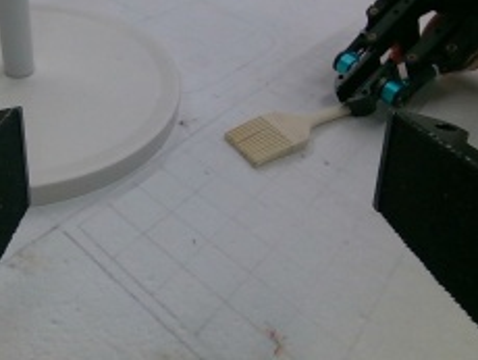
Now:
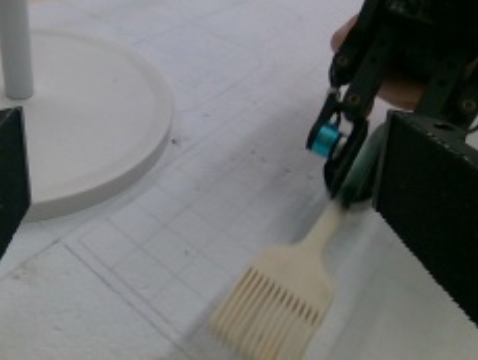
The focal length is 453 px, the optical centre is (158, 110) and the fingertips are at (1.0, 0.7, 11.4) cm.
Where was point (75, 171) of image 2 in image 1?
[77, 154]
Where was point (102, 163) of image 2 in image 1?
[105, 145]
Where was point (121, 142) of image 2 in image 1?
[125, 123]
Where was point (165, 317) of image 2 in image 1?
[170, 311]
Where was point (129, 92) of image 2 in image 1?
[135, 71]
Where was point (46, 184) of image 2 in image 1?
[46, 166]
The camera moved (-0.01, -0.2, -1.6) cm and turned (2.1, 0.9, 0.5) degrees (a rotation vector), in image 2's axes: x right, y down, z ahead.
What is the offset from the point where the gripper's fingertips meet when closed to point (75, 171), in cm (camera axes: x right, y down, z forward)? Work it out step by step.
Match in image 1: (77, 154)
Lens distortion: small
Without the rotation = (77, 154) rotated by (-2.1, -0.9, -0.5) degrees = (70, 172)
Shift in x = 70 − 75 = -5 px, too small to triangulate
Depth ≈ 24.6 cm
Right of the camera = (x − centre x) × depth / focal length = (75 − 158) × 24.6 / 453 = -4.5 cm
Down from the camera = (y − centre y) × depth / focal length = (171 − 110) × 24.6 / 453 = 3.3 cm
From the fingertips = (right, down, depth) − fingertips = (-4.5, 3.3, 24.6) − (1.0, 0.7, 11.4) = (-5.5, 2.6, 13.2) cm
Would closing now pinch that exact spot? no
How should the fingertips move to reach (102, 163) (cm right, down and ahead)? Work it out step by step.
Match in image 1: (105, 145)
Lens distortion: small
Without the rotation = (105, 145) rotated by (-2.1, -0.9, -0.5) degrees = (98, 162)
Shift in x = 98 − 102 = -4 px, too small to triangulate
Depth ≈ 25.4 cm
Right of the camera = (x − centre x) × depth / focal length = (102 − 158) × 25.4 / 453 = -3.1 cm
Down from the camera = (y − centre y) × depth / focal length = (163 − 110) × 25.4 / 453 = 3.0 cm
From the fingertips = (right, down, depth) − fingertips = (-3.1, 3.0, 25.4) − (1.0, 0.7, 11.4) = (-4.1, 2.3, 14.0) cm
Would closing now pinch that exact spot? no
